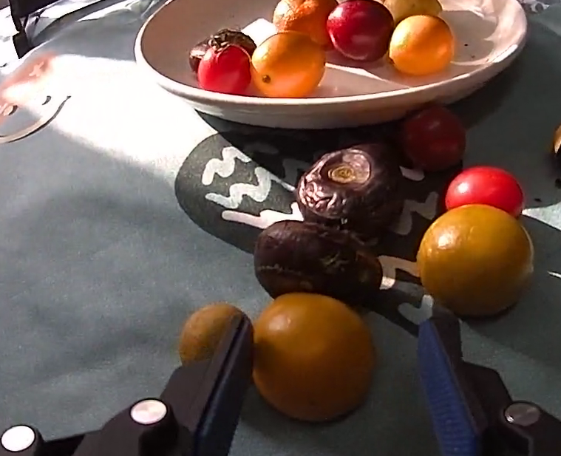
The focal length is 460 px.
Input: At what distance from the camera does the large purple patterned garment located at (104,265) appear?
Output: This photo doesn't show any large purple patterned garment.
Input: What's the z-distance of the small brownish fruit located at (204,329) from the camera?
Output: I'd estimate 5.5 in.
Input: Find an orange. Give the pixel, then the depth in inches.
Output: (313,355), 4.8 in
